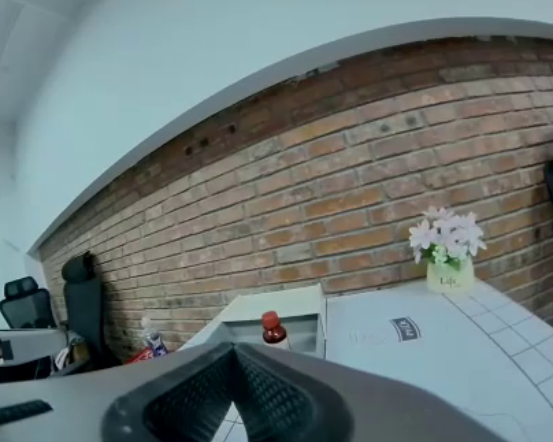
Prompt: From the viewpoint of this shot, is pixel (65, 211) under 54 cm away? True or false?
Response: false

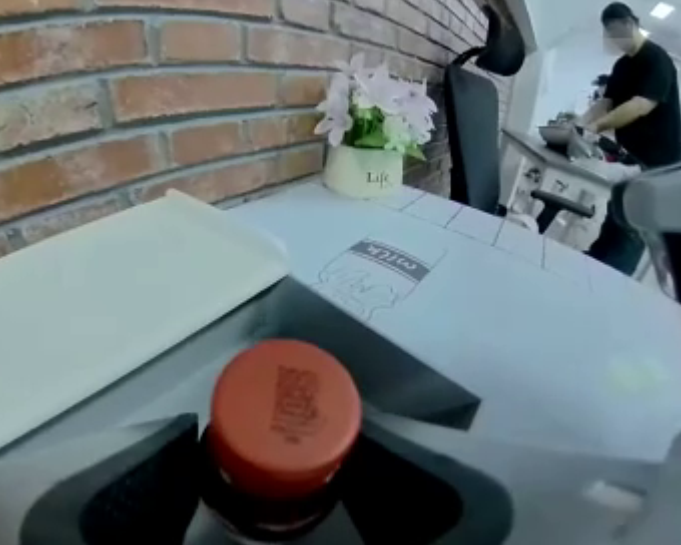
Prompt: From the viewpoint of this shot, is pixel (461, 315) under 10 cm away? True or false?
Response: false

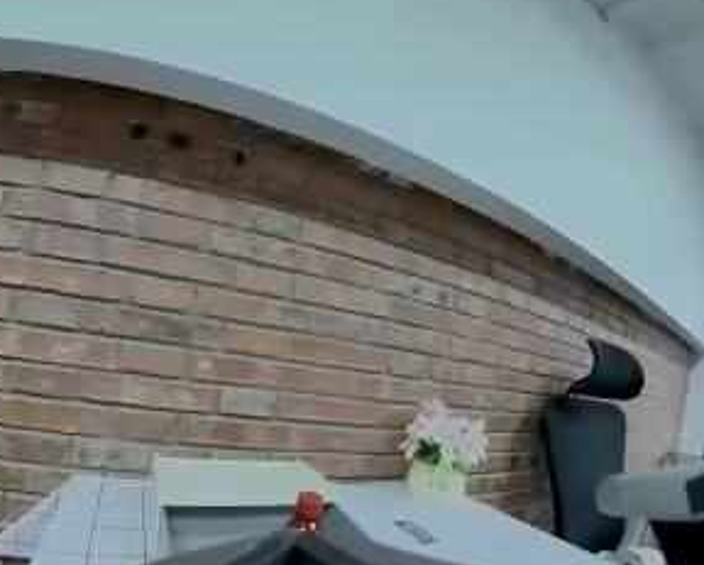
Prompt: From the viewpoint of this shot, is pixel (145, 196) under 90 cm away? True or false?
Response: true

